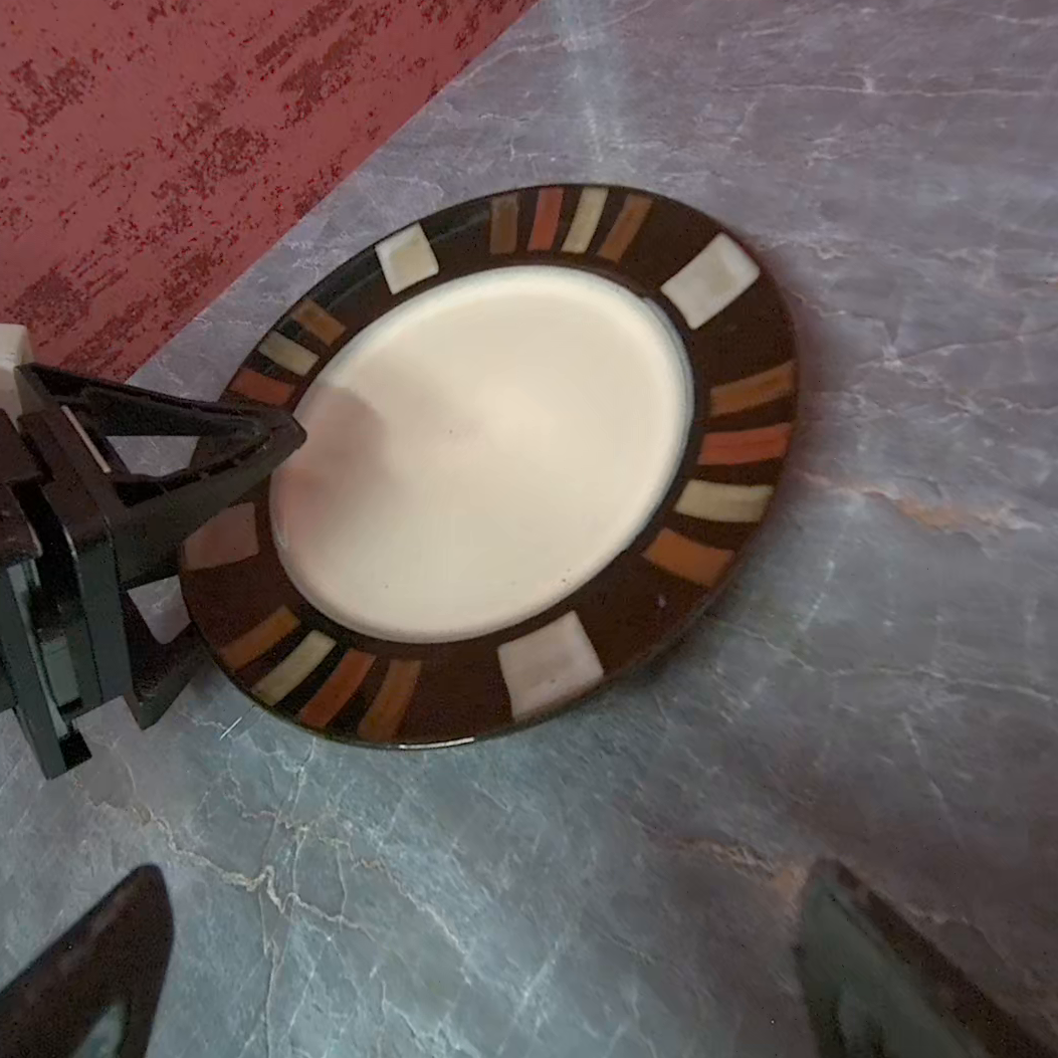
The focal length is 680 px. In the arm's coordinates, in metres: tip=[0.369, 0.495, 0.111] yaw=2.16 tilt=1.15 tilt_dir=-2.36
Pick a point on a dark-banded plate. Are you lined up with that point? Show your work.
Dark-banded plate: pixel (368, 687)
Where the gripper would land if it went straight down: (610, 974)
Offset right in the picture ≈ -0.058 m
Offset up in the picture ≈ 0.069 m
Picture right, in the arm's axes = (cos(yaw), sin(yaw)) = (cos(2.16), sin(2.16)) = (-0.556, 0.831)
Picture up, in the arm's axes = (-sin(yaw), cos(yaw)) = (-0.831, -0.556)
Move = offset right · picture right + offset up · picture up = -0.058 · (-0.556, 0.831) + 0.069 · (-0.831, -0.556) = (-0.025, -0.087) m
Target = tip + move = (0.369, 0.495) + (-0.025, -0.087) = (0.344, 0.408) m
Distance to move = √((-0.025)² + (-0.087)²) = 0.091 m
Lined up (within 0.02 m)? 0.091 ≥ 0.02, so no
